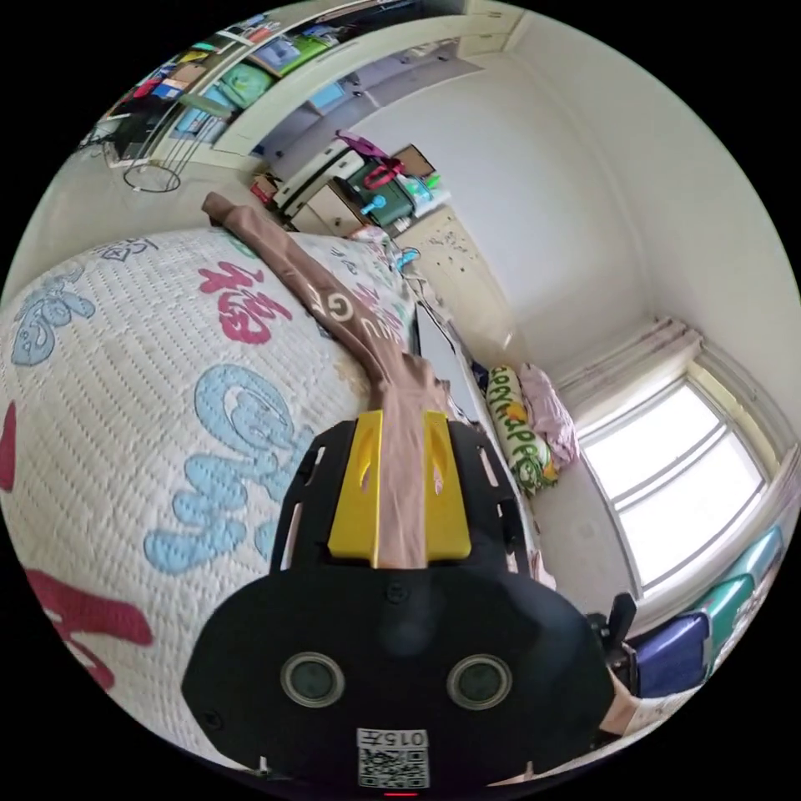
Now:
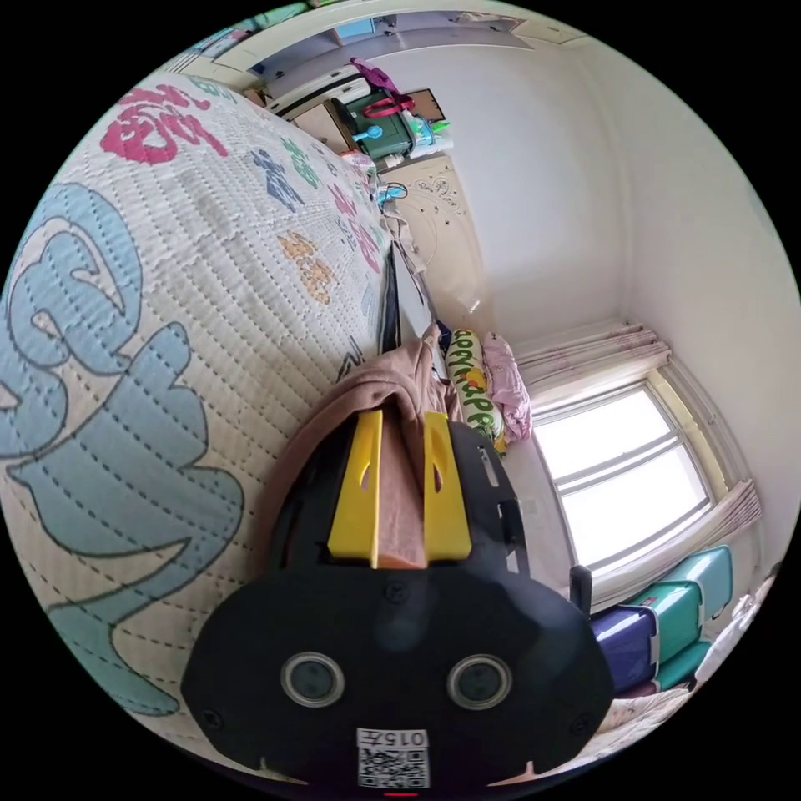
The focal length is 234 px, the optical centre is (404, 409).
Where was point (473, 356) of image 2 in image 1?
[511, 390]
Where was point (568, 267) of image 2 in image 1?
[585, 281]
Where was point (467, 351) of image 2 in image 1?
[505, 387]
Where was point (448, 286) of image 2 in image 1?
[477, 327]
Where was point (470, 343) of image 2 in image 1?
[506, 378]
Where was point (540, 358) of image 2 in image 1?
[578, 378]
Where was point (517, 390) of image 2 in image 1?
[557, 415]
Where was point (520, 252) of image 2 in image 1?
[536, 280]
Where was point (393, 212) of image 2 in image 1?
[412, 273]
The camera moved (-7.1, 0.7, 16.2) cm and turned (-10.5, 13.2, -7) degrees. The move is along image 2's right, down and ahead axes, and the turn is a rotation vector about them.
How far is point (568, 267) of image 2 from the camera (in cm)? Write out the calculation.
Match in image 1: (585, 281)
Lens distortion: too large to triangulate
Depth ≈ 206.5 cm
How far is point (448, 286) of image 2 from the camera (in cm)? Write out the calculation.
Match in image 1: (477, 327)
Lens distortion: too large to triangulate
Depth ≈ 231.4 cm
